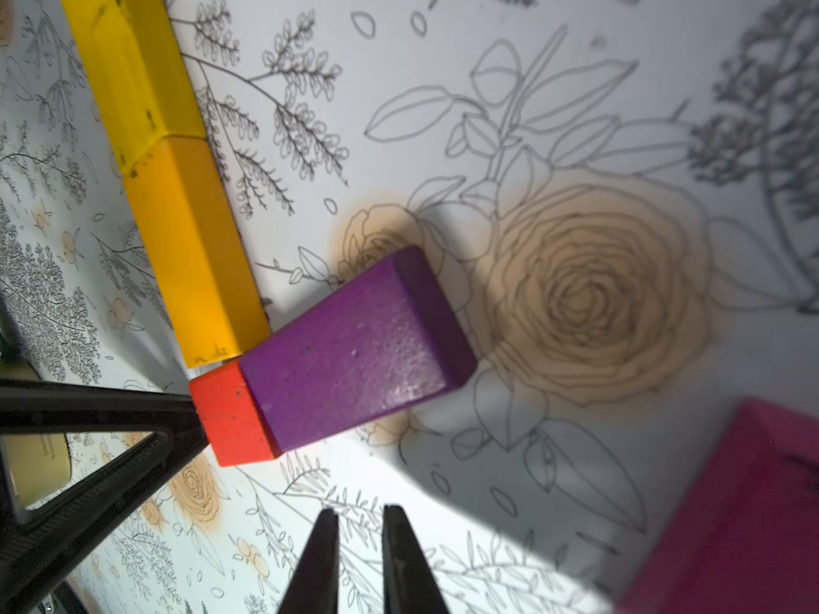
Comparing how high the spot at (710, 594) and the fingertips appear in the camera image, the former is lower.
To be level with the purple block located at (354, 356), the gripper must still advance 0.009 meters.
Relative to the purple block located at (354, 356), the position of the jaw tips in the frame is lower.
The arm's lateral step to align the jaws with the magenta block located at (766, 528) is 0.068 meters right.
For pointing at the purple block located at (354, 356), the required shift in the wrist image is up.
